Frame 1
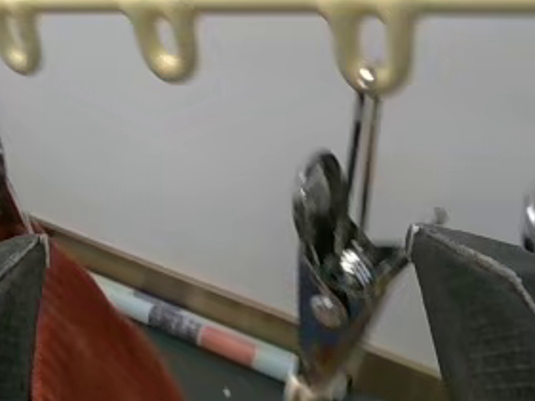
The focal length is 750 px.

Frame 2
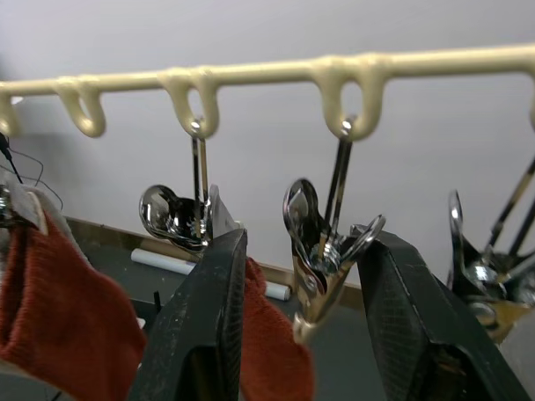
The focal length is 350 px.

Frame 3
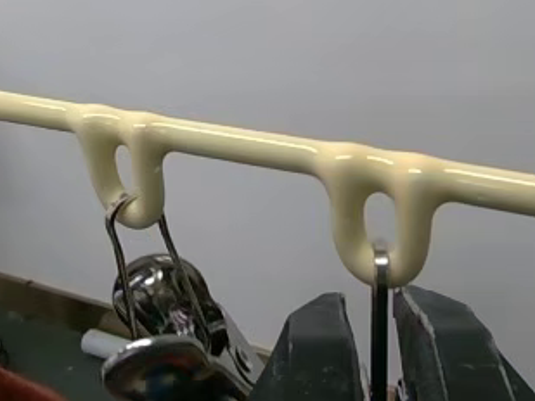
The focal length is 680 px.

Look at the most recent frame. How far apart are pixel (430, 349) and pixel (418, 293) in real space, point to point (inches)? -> 0.8 in
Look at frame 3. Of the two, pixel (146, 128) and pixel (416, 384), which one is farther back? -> Pixel (146, 128)
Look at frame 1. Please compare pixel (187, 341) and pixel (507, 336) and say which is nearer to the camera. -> Pixel (507, 336)
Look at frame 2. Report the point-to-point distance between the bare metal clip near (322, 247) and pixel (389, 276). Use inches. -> 1.1 in
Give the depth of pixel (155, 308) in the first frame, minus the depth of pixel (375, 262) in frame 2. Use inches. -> 44.2 in
